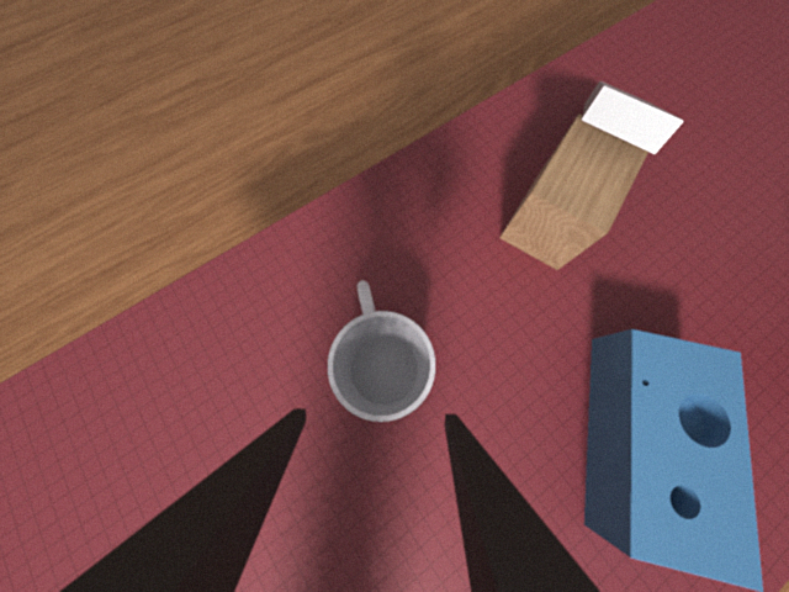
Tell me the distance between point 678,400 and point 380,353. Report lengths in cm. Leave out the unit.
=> 23
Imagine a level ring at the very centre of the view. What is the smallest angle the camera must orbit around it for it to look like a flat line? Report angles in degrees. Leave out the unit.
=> 73
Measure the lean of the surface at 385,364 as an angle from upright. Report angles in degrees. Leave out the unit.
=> 90
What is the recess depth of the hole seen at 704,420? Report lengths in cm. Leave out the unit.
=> 2
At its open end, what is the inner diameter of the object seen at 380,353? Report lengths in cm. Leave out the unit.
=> 7
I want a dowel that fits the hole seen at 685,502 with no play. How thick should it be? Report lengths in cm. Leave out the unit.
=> 2
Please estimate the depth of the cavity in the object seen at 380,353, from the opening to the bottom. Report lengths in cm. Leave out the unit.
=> 6
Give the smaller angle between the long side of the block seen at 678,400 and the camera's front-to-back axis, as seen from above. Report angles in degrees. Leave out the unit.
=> 12
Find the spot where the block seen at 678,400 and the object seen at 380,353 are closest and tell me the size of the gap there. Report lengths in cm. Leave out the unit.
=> 15
